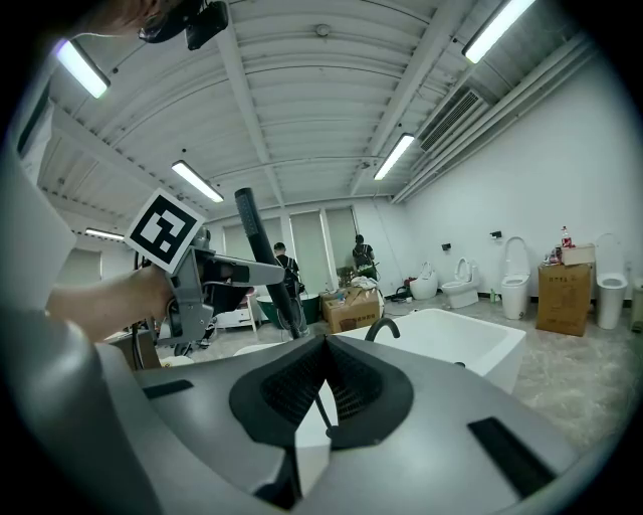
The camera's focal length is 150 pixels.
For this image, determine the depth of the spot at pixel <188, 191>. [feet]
10.2 feet

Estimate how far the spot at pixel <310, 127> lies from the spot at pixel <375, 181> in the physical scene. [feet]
9.7 feet

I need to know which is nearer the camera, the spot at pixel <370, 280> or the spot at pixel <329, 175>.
the spot at pixel <370, 280>

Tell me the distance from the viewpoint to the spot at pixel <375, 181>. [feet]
15.1 feet

